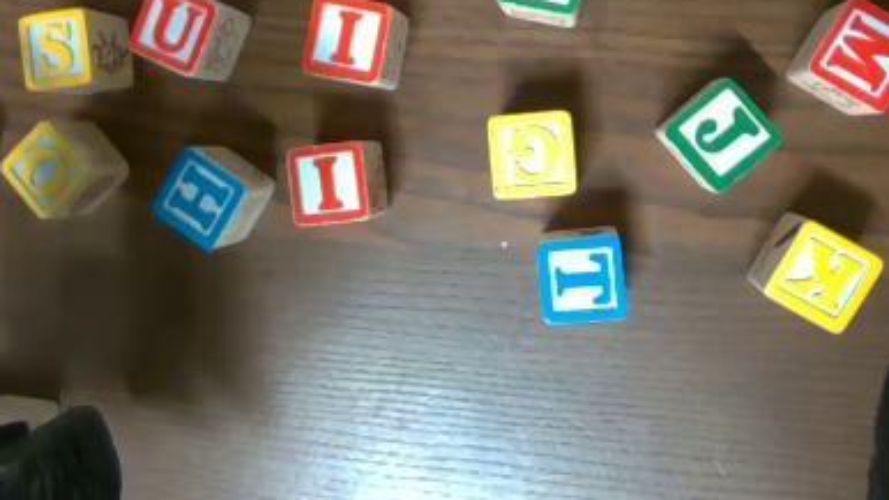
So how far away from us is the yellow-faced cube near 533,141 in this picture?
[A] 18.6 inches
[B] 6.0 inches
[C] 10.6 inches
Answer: C
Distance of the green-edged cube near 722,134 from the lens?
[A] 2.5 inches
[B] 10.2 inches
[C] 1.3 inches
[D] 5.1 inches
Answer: B
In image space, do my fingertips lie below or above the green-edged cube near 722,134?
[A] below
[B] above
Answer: A
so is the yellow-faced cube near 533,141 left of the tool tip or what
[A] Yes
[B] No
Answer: B
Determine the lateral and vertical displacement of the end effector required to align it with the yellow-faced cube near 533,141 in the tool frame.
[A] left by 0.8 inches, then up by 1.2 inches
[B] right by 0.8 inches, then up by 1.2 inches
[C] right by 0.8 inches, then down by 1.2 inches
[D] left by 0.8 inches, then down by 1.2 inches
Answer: C
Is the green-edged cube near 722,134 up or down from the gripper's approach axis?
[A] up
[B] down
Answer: B
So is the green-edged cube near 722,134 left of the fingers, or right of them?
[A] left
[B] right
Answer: B
